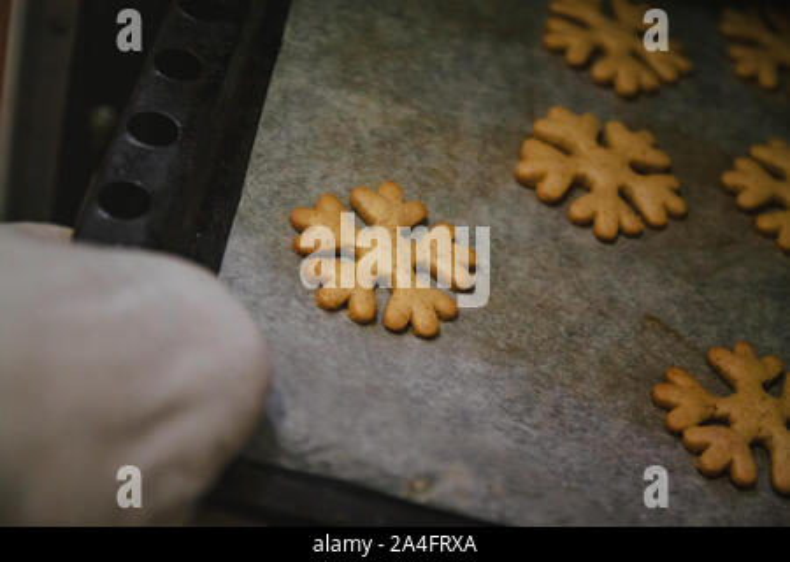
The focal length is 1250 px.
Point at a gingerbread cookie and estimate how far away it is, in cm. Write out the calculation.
Location: (397, 274)
Endpoints: (294, 211), (457, 306)
Size in the image = √((457 − 294)² + (306 − 211)²) = 189 px
Physical size ≈ 7.6 cm
Distance = focal length × physical size ÷ size in the image = 1250 × 7.6 ÷ 189 = 50.3 cm
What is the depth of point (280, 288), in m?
0.49
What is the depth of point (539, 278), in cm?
52.3
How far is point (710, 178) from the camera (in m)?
0.59
